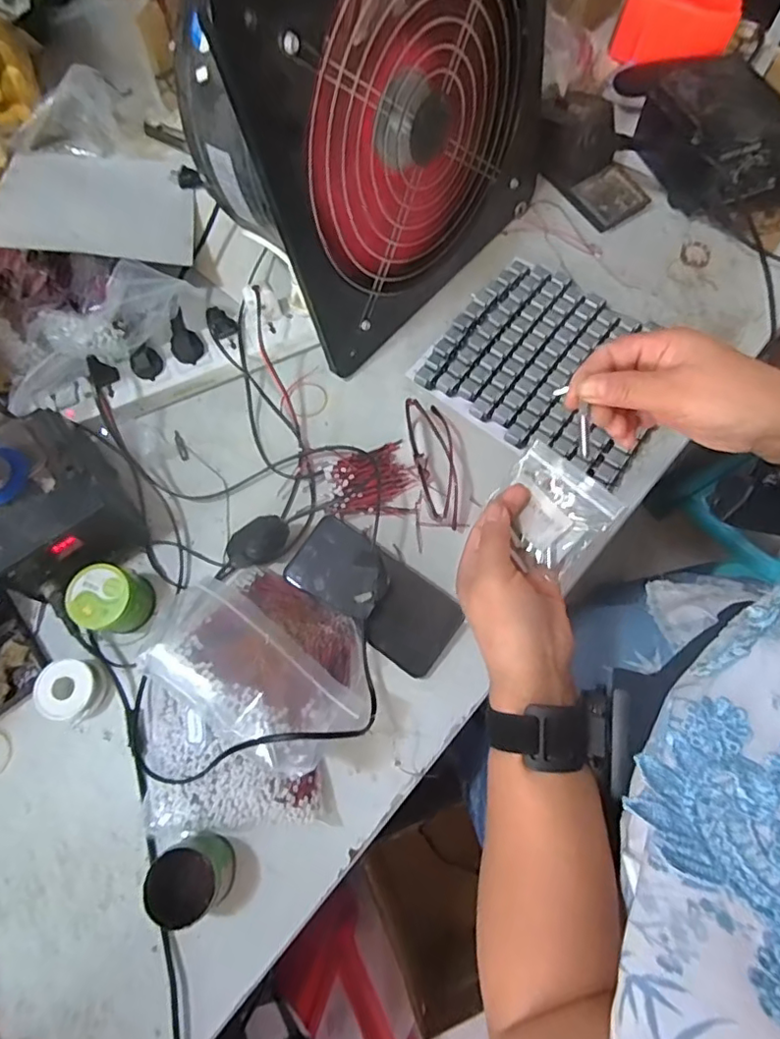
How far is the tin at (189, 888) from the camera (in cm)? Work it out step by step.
Endpoints: (189, 837), (189, 927)
Actual span ~ 7.2 cm
Span in the image = 927 - 837 = 90 px
Focal length ~ 570 px
Distance = focal length * actual span / span in the image = 570 * 7.2 / 90 = 45.6 cm
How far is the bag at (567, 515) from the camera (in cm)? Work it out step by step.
Endpoints: (515, 465), (602, 535)
Actual span ~ 7.6 cm
Span in the image = sqrt((602 - 515)**2 + (535 - 465)**2) = 112 px
Distance = focal length * actual span / span in the image = 570 * 7.6 / 112 = 38.7 cm
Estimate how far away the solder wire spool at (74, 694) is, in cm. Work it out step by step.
Endpoints: (32, 691), (107, 691)
Actual span ~ 6.9 cm
Span in the image = 107 - 32 = 75 px
Distance = focal length * actual span / span in the image = 570 * 6.9 / 75 = 52.4 cm
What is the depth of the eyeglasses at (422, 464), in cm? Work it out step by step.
Endpoints: (418, 400), (447, 527)
Actual span ~ 13.2 cm
Span in the image = sqrt((447 - 418)**2 + (527 - 400)**2) = 130 px
Distance = focal length * actual span / span in the image = 570 * 13.2 / 130 = 57.9 cm
